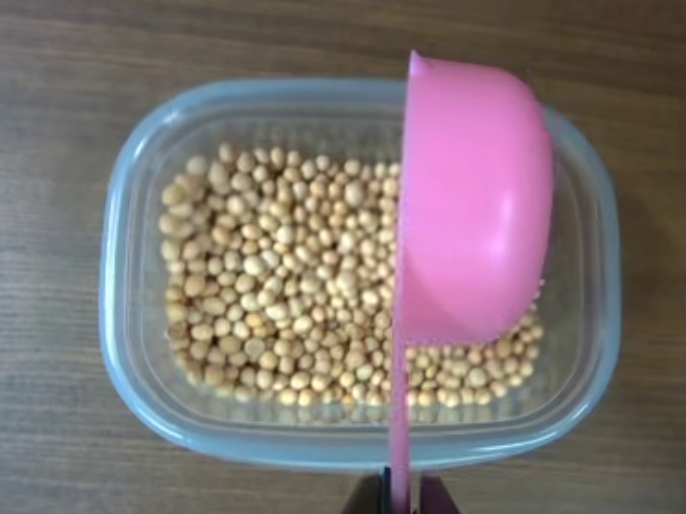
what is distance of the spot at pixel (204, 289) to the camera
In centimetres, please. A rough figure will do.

21 cm

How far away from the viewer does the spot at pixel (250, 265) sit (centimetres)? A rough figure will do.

21 cm

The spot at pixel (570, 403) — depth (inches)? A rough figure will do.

7 in

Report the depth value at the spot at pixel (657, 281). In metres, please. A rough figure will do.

0.26 m

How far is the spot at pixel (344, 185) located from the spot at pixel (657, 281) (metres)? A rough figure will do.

0.15 m

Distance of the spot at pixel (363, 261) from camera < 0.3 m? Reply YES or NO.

YES

